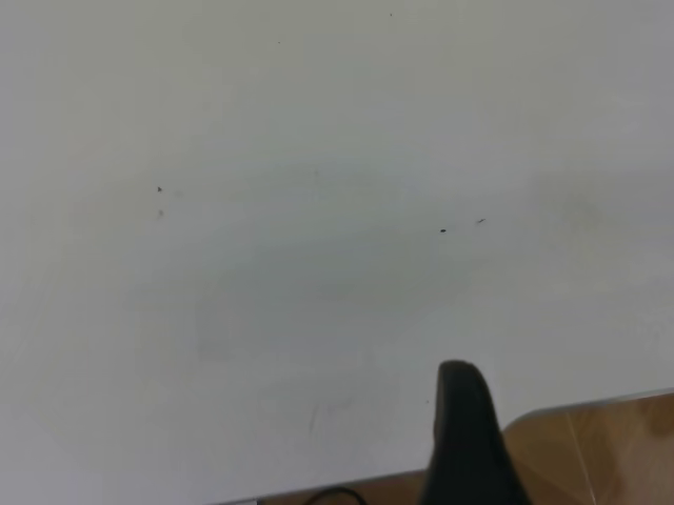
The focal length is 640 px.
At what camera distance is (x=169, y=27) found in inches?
21.11

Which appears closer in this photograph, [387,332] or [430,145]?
[387,332]

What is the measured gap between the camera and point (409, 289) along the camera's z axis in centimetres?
44.4

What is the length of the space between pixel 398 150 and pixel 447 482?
0.42 meters

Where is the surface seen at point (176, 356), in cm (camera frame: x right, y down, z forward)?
(-11.1, 6.4, 43.0)

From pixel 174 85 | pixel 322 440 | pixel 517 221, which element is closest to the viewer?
pixel 322 440

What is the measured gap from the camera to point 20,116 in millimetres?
506

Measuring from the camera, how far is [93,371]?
42.7cm

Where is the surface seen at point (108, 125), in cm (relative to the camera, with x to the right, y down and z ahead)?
(-18.1, -10.4, 50.1)

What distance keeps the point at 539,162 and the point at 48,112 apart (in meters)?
0.38

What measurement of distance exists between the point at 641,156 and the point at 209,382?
13.75 inches

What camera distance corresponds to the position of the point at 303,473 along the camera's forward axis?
1.312 feet

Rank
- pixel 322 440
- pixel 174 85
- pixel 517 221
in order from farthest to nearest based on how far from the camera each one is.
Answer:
pixel 174 85, pixel 517 221, pixel 322 440

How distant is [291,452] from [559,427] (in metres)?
0.17

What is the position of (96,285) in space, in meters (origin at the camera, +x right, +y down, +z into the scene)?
(-0.172, 0.018, 0.450)

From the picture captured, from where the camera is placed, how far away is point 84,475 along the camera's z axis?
403 mm

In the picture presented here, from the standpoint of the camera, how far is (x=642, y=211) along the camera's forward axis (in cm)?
46.2

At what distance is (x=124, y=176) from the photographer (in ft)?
1.58

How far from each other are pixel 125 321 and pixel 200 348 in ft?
0.18

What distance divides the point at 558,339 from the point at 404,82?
230mm

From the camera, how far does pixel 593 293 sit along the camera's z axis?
0.44 m

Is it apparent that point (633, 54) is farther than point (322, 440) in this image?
Yes

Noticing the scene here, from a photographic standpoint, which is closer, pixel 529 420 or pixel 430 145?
pixel 529 420
